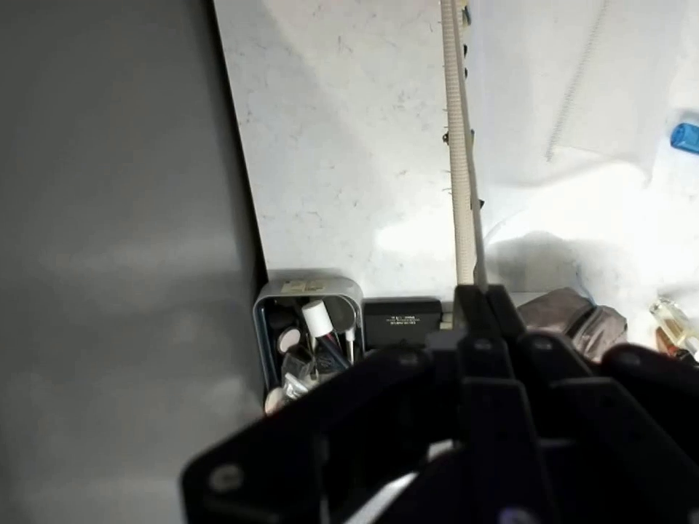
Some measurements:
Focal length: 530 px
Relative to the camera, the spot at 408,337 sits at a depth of 76.4 centimetres.
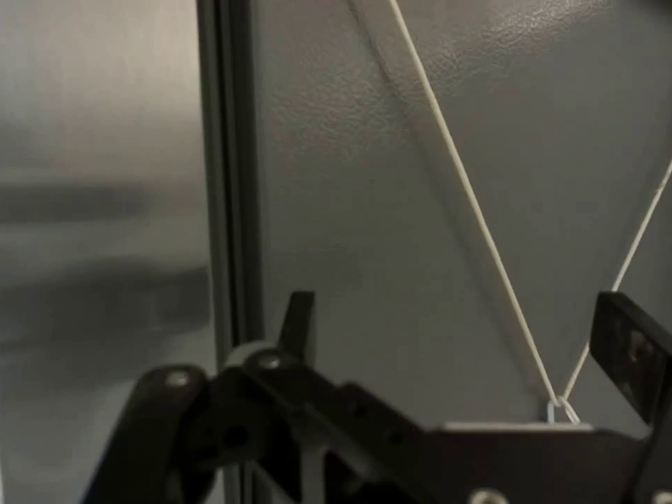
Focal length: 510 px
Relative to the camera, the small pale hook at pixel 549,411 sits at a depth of 27.3 centimetres.
